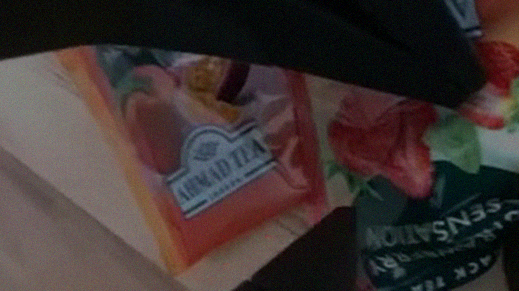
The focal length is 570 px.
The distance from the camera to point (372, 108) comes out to 0.11 m.
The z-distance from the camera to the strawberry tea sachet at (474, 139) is 0.09 m.
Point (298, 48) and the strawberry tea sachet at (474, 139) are 0.03 m apart.
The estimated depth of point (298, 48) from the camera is 0.09 m.
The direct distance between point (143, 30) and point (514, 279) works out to 0.07 m.
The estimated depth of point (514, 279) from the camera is 0.09 m.
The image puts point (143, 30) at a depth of 0.09 m.
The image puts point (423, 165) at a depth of 0.10 m.
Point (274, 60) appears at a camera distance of 0.10 m.
